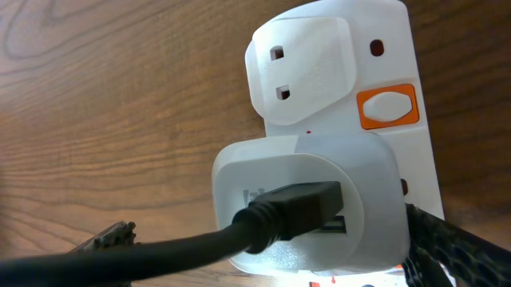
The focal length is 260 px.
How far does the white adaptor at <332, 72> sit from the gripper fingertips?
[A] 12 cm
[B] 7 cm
[B]
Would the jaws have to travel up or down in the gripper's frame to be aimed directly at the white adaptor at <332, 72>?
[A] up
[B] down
[A]
